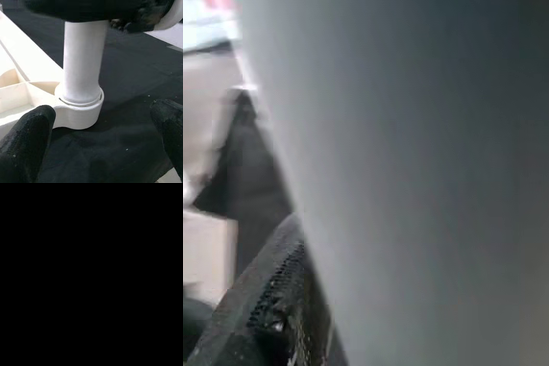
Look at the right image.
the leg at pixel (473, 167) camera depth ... 0.047 m
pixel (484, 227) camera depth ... 0.051 m
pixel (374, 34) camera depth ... 0.043 m
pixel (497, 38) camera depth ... 0.039 m
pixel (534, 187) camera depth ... 0.047 m
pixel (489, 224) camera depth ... 0.051 m
